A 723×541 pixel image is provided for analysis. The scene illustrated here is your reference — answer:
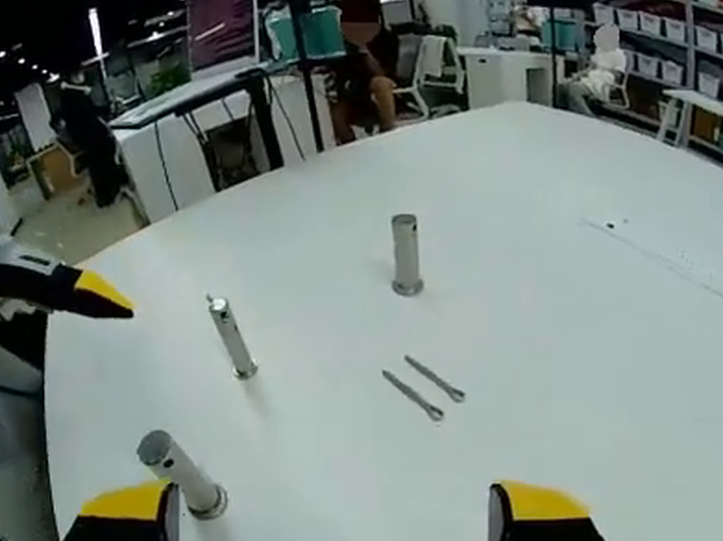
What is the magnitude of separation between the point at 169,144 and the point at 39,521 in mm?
1846

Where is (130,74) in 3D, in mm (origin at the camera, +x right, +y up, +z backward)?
(-2752, 2570, -3838)

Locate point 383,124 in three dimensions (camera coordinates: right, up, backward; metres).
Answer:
(0.140, 0.826, -2.111)

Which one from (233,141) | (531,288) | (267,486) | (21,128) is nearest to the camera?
(267,486)

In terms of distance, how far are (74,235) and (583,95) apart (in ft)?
15.670

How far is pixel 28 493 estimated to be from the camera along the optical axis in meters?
0.180

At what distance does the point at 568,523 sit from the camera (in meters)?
0.072

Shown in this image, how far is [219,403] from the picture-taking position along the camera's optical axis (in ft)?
0.807

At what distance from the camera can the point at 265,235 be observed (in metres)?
0.443

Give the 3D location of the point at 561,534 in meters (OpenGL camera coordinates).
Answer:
(0.050, -0.060, -0.069)

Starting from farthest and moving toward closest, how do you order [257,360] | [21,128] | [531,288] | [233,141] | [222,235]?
[21,128] → [233,141] → [222,235] → [531,288] → [257,360]

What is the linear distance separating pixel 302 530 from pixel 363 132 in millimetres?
2354

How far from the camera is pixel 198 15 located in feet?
2.249

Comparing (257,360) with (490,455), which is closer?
(490,455)

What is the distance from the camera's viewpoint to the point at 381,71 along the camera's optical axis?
2.003 meters

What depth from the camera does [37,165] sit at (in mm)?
3554

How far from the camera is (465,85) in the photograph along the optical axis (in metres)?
3.138

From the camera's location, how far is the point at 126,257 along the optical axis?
0.457 m

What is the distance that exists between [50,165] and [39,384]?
5050mm

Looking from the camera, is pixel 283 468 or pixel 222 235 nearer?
pixel 283 468

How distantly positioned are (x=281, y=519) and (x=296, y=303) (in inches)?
7.39

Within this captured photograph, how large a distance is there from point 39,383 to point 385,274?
35.8 centimetres

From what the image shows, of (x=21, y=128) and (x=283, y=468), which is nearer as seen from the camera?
(x=283, y=468)
